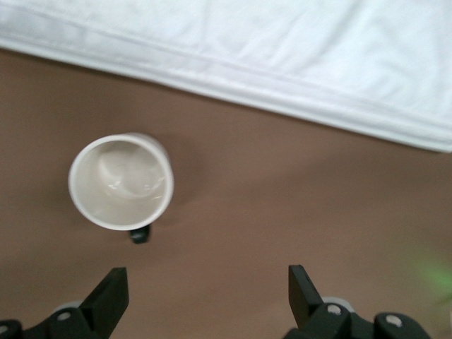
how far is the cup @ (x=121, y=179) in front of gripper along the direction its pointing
6.6 in.
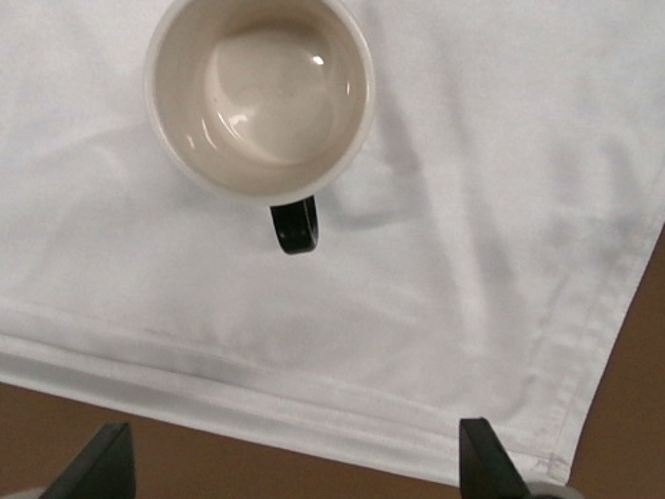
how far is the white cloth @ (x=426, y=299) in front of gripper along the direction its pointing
5.7 in.
